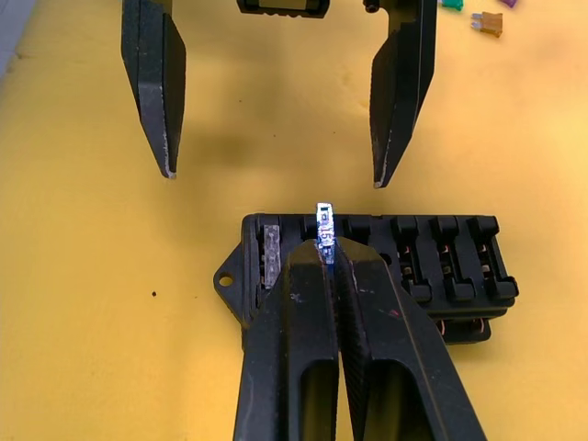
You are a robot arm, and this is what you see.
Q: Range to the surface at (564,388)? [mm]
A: 141 mm.
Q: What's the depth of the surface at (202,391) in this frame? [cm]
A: 12.4 cm.
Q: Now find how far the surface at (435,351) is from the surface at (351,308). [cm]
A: 1.6 cm.
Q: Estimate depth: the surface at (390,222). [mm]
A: 134 mm.
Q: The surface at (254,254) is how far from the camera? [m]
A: 0.125 m.
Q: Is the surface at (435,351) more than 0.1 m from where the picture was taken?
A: No.
